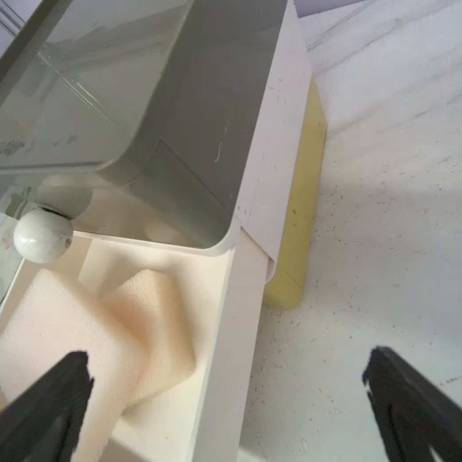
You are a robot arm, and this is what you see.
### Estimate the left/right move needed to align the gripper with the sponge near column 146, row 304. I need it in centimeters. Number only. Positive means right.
-5.4

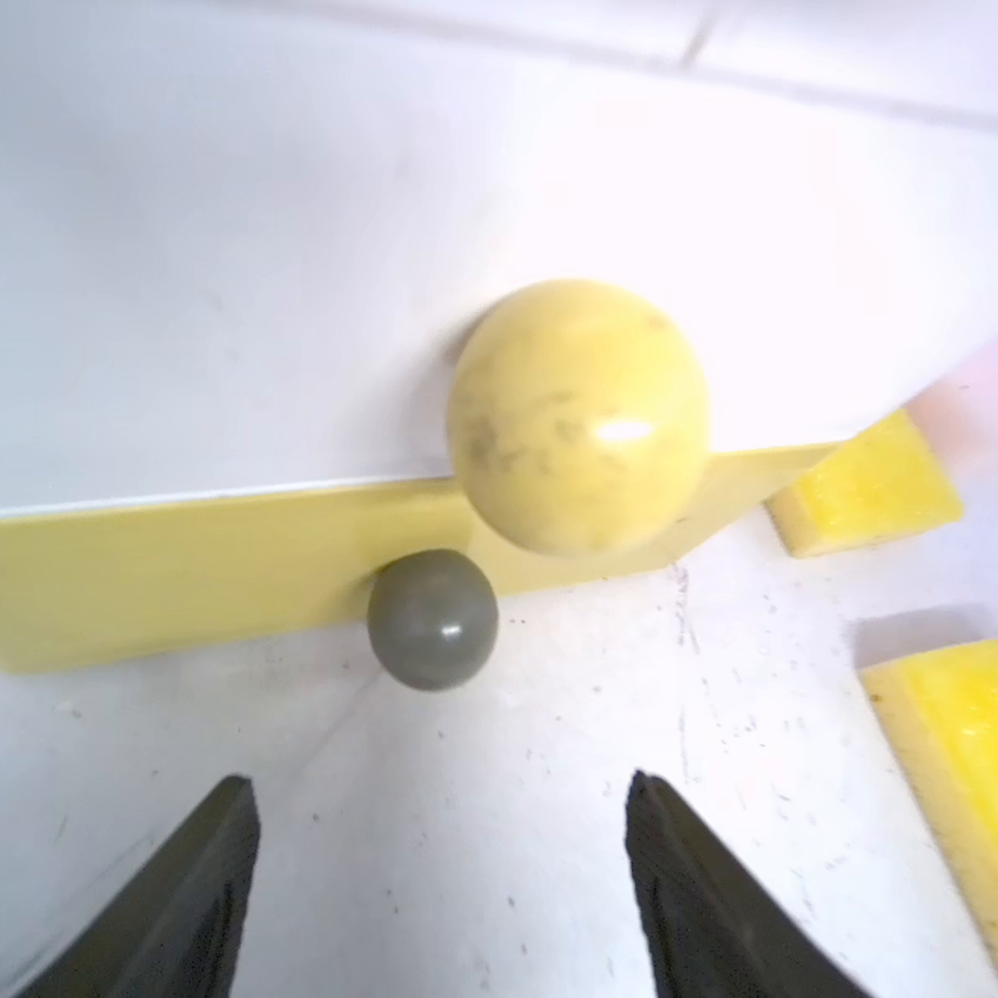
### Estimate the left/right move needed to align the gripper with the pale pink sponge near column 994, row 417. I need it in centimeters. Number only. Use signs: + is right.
22.6

